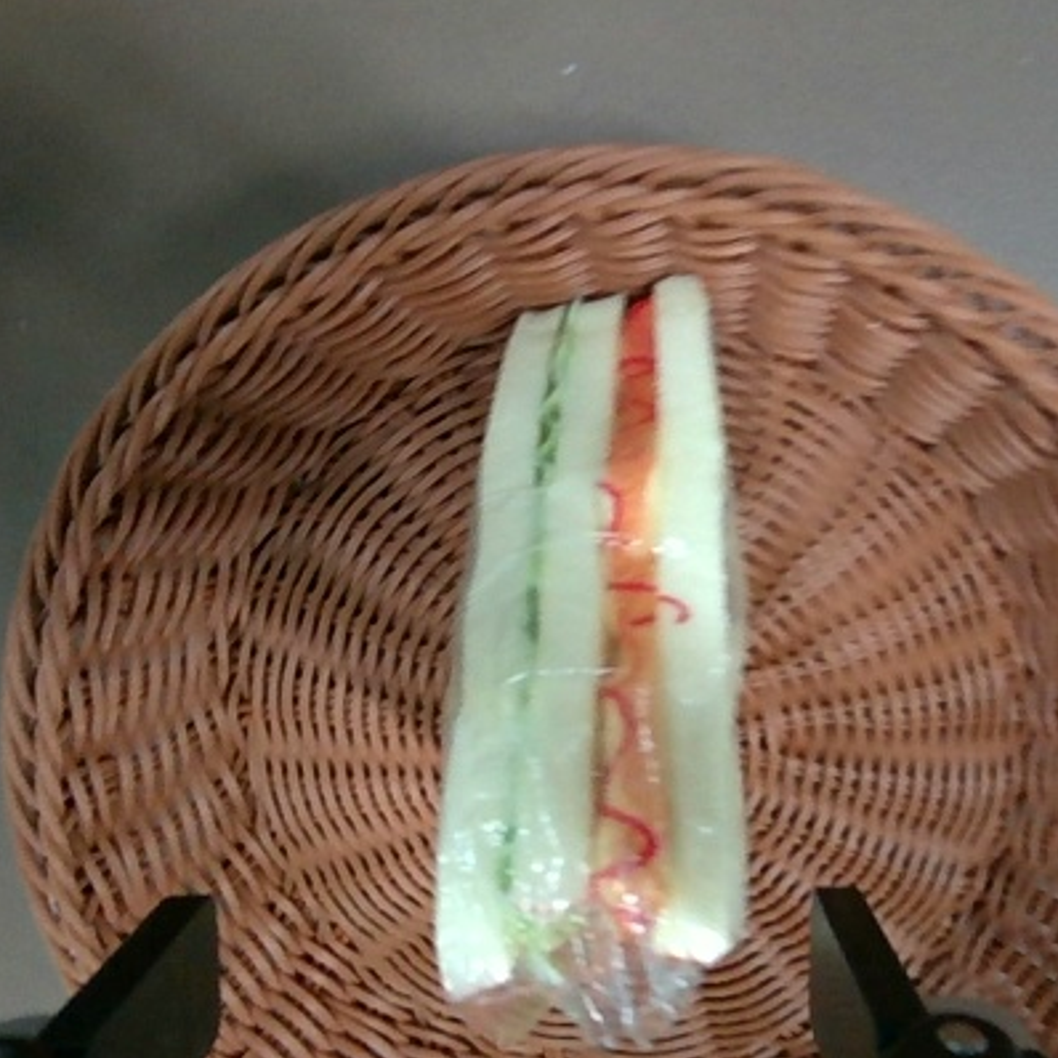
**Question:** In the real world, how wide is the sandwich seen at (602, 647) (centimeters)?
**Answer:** Width-wise, the sandwich seen at (602, 647) comes in at 5.4 cm.

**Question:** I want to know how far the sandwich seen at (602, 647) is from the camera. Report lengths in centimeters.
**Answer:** From the lens, the sandwich seen at (602, 647) is about 19.1 cm away.

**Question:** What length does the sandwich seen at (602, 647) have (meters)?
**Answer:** Taking its longest dimension, the sandwich seen at (602, 647) measures about 0.150 m.

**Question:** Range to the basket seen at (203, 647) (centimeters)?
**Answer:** The camera sees the basket seen at (203, 647) at a depth of 25.3 cm.

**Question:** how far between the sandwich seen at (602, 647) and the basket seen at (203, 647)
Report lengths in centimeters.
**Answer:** Measured in 3D, the distance from the sandwich seen at (602, 647) to the basket seen at (203, 647) is 11.9 cm.

